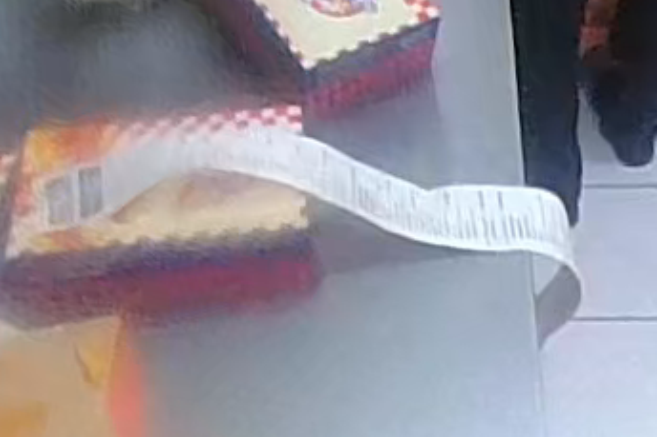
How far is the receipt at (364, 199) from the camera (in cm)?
68.7
